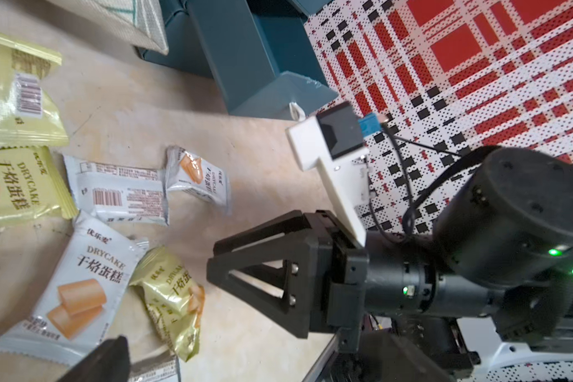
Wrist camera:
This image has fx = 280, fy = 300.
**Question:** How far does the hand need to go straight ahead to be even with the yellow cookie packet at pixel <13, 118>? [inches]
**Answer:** Approximately 4.5 inches

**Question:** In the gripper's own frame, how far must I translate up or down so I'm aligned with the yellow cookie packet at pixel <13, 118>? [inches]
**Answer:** 1.9 inches up

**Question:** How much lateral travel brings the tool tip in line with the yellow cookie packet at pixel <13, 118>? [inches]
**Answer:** 5.9 inches to the left

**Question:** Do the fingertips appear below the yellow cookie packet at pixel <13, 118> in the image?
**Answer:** Yes

